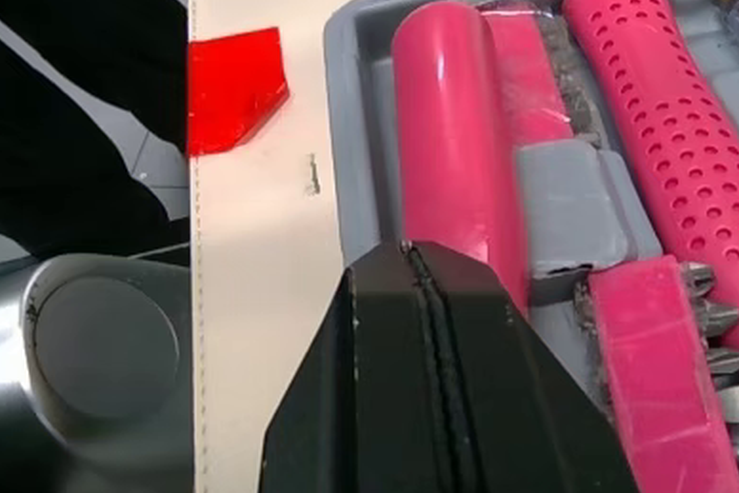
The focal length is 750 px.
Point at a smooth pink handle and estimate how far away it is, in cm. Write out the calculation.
Pixel: (446, 151)
Edge pixels: (401, 164), (513, 154)
Size in the image = sqrt((513 - 401)^2 + (164 - 154)^2) = 112 px
Real size ≈ 2.3 cm
Depth = focal length * real size / size in the image = 750 * 2.3 / 112 = 15.4 cm
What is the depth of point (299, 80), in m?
0.20
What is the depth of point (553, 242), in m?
0.14
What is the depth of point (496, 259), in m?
0.13
